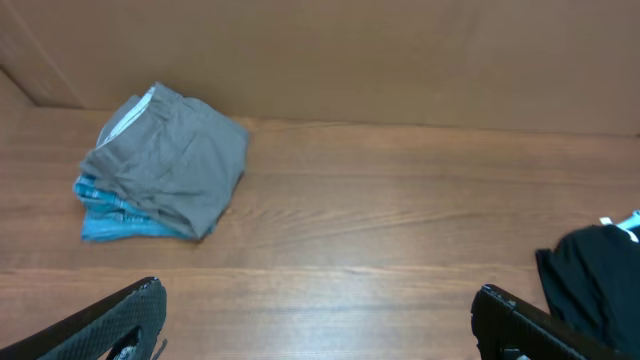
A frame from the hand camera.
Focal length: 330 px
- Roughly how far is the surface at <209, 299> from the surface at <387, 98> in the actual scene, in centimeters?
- 56.6 centimeters
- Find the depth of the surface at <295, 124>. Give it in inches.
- 31.5 inches
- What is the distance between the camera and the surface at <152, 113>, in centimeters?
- 61.3 centimeters
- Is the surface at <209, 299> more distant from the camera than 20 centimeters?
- Yep
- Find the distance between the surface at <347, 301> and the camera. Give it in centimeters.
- 58.4 centimeters
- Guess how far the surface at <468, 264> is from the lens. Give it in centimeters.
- 65.6 centimeters
